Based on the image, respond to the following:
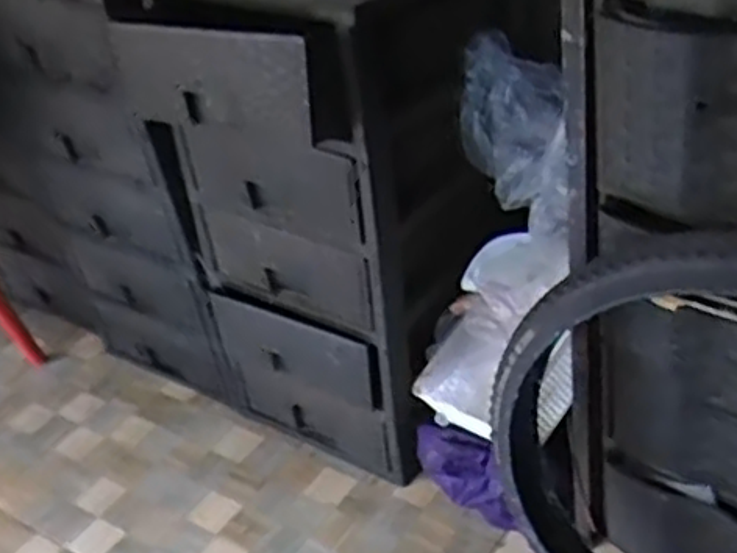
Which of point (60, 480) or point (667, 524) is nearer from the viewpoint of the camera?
point (667, 524)

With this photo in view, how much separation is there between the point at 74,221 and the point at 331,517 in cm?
67.7

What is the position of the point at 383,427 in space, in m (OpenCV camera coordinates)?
(0.024, 0.233, 1.423)

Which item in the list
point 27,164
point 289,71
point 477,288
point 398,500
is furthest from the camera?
point 27,164

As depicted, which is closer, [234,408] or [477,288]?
[477,288]

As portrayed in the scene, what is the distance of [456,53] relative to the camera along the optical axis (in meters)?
1.248

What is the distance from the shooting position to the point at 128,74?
125.3 cm

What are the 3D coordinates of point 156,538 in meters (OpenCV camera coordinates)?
(-0.331, 0.412, 1.472)

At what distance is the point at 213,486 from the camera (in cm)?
154.4

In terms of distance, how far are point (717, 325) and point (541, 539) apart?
40.2 cm

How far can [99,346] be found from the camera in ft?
6.266

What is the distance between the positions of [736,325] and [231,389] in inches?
38.53

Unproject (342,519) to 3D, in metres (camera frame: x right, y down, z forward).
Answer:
(-0.040, 0.381, 1.445)

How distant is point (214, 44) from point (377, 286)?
1.240ft

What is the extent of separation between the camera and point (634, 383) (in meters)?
1.082

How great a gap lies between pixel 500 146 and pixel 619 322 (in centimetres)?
34.9

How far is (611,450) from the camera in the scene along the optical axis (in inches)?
46.91

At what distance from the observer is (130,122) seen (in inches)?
53.24

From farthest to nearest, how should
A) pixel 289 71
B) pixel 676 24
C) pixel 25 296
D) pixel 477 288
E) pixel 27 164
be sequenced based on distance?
pixel 25 296 > pixel 27 164 > pixel 477 288 > pixel 289 71 > pixel 676 24

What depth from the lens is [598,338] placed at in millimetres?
1089

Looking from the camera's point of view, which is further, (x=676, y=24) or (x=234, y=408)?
(x=234, y=408)

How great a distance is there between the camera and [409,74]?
1.181 metres

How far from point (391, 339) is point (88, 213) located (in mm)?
596
